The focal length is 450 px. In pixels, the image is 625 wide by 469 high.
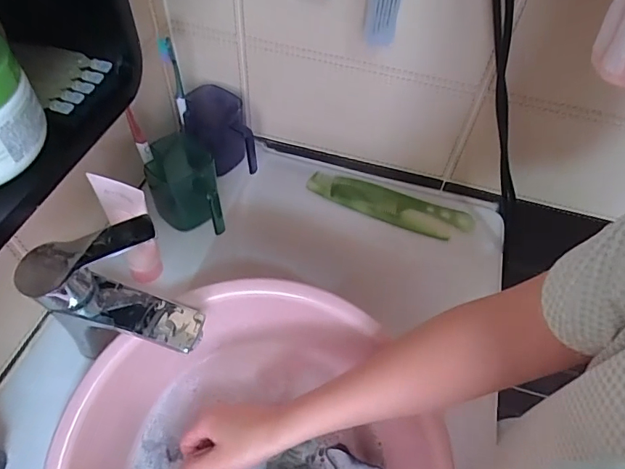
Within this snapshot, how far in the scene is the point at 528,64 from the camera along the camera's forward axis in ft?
1.614

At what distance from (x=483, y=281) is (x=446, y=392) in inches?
11.93

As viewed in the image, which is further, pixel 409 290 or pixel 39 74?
pixel 409 290

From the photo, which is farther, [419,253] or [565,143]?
[419,253]

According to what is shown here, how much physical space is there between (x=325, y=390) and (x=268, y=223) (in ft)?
1.010

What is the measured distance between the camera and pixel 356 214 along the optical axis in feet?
2.101

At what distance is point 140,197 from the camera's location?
17.11 inches

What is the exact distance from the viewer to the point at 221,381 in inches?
21.13

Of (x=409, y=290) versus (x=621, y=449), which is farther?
(x=409, y=290)

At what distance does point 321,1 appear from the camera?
0.494m

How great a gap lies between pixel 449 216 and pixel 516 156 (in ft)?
0.394

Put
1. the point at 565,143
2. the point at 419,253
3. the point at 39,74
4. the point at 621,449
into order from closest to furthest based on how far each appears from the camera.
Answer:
the point at 621,449 < the point at 39,74 < the point at 565,143 < the point at 419,253

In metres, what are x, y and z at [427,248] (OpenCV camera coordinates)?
(0.161, 0.020, 0.631)

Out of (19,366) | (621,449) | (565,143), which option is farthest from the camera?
(565,143)

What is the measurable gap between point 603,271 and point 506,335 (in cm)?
10.6

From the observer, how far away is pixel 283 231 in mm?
657

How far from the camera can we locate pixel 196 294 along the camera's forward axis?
0.437 m

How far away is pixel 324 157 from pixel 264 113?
4.43 inches

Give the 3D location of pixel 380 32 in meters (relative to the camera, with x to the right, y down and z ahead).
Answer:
(0.073, -0.216, 0.479)

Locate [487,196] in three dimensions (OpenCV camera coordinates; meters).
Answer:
(0.255, -0.055, 0.655)

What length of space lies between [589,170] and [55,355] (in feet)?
2.221

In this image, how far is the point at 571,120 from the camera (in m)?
0.529

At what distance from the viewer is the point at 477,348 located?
35.2 centimetres
